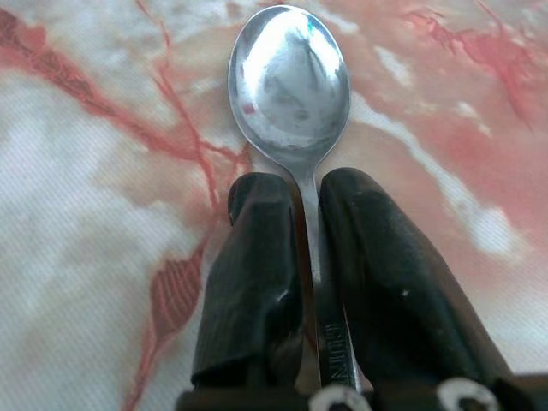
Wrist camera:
What's the distance to the spoon at (x=288, y=81) from the camera position? Answer: about 127 millimeters
So which is further, the point at (x=379, y=80) or the point at (x=187, y=262)? Answer: the point at (x=379, y=80)
For this image, is the point at (x=309, y=187) less than 160 millimeters away from the camera? Answer: yes
Let me check the distance from the point at (x=472, y=35) to the point at (x=362, y=113). Answer: about 71 millimeters
From where this photo was taken, how far away is the point at (x=362, y=113)? Answer: about 126 millimeters
How far away does the point at (x=137, y=15) sit from the point where this was shot? Answer: about 151 millimeters
